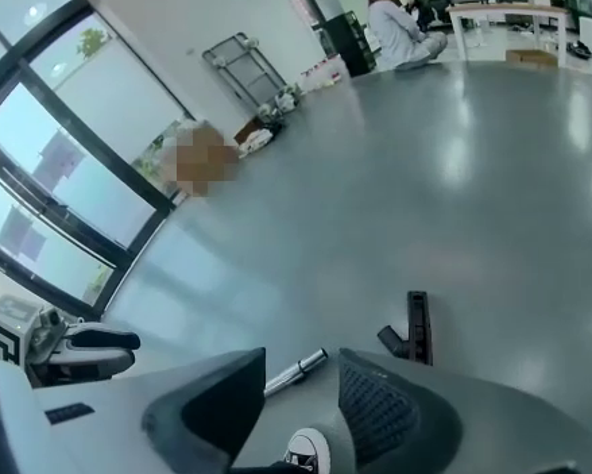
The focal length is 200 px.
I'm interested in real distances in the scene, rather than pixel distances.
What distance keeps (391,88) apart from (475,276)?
1.516m

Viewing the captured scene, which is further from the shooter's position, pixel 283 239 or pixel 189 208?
pixel 189 208

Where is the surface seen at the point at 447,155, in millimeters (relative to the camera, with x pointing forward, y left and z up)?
(636, -564, 312)

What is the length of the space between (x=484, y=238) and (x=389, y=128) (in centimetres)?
76.3

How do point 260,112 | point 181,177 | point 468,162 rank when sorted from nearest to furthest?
point 468,162
point 181,177
point 260,112

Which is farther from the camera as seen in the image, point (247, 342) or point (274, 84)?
point (274, 84)

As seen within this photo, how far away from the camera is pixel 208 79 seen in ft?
5.944

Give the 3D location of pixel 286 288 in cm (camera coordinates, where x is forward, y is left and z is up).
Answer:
(66.5, 3.2, -17.1)

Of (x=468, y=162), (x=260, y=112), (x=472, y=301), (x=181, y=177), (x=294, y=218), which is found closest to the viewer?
(x=472, y=301)

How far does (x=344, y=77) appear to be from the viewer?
282.5cm

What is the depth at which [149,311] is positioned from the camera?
43.83 inches

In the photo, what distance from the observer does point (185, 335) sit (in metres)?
0.786

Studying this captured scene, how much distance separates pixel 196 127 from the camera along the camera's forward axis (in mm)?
1735

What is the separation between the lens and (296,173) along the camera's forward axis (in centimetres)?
111.8

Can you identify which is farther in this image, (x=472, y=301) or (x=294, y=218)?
(x=294, y=218)

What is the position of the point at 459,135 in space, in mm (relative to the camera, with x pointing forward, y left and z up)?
(661, -669, 428)

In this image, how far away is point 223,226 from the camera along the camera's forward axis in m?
1.199

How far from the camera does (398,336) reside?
38.7 centimetres

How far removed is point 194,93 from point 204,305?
2144 mm

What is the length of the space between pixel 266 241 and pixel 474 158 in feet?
2.877

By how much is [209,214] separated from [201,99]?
1.405 m

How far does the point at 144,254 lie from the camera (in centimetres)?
188.5

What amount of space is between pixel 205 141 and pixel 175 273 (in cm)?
135.0
